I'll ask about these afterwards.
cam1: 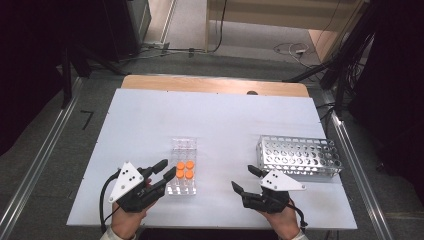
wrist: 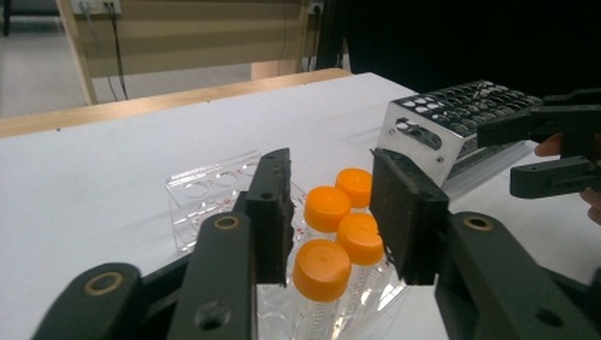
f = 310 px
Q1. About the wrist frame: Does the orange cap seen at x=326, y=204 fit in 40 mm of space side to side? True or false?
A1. True.

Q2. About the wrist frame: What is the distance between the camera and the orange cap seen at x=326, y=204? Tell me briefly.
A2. Depth: 138 mm.

